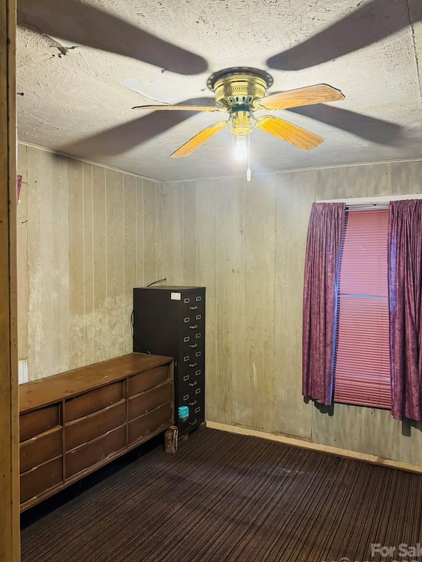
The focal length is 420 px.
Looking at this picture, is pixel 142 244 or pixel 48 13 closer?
pixel 48 13

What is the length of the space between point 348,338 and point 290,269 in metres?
0.74

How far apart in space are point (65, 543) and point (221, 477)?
1145 mm

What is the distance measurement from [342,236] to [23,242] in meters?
2.36

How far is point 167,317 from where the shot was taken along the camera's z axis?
12.0ft

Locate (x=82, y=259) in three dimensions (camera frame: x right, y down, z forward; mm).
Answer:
(-1009, -171, 3346)

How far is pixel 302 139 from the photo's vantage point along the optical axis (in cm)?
203

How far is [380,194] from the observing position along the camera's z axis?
326 cm

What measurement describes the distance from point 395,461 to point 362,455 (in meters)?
0.24

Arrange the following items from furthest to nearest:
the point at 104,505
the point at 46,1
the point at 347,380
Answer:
the point at 347,380 → the point at 104,505 → the point at 46,1

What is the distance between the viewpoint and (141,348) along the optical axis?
382cm

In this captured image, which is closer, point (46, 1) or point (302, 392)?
point (46, 1)

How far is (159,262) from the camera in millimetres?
4205

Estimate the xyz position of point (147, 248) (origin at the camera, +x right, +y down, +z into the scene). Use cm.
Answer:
(-60, -31, 405)

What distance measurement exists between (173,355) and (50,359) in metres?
1.01

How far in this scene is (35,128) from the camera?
8.31 feet

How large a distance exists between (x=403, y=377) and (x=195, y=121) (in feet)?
7.61

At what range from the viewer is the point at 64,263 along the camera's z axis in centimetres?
319

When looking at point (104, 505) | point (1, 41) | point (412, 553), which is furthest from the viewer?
point (104, 505)

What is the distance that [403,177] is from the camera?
3.18 metres

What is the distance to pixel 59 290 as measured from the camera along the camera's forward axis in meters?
3.16

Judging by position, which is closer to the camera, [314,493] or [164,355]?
[314,493]

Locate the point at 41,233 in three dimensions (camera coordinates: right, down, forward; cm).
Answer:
(-120, -34, 302)
